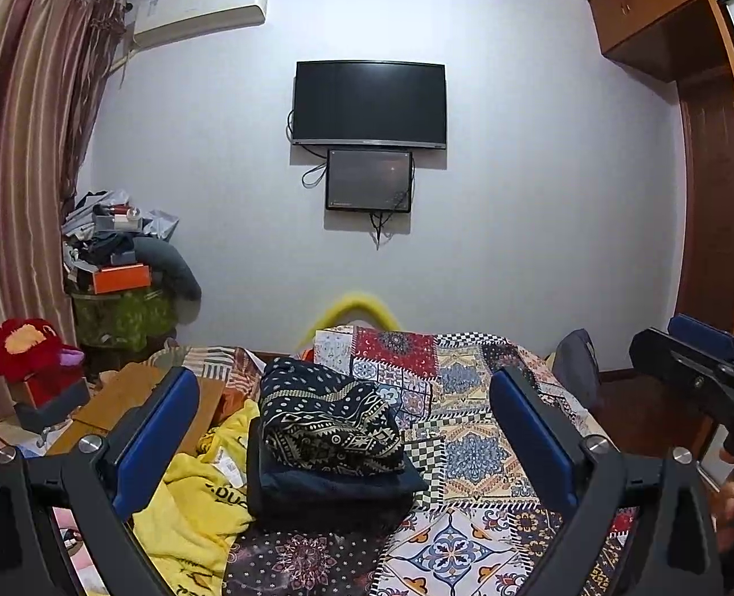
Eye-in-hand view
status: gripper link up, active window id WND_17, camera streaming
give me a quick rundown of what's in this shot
A bedroom with folded dark clothes on a patterned bedspread, yellow fabric beside them, two dark screens on a pale wall, a striped curtain and clutter on the left, and blue-padded gripper jaws in the foreground.
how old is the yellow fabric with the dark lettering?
can't tell from a photo
Report the depth value at pixel (103, 288). A rough figure will do.
Its depth is about 1.2 metres.
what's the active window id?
The active window id is WND_17.
How far is pixel (601, 42) from where the picture was taken? A rough figure will do.
Estimated at 1.3 metres.
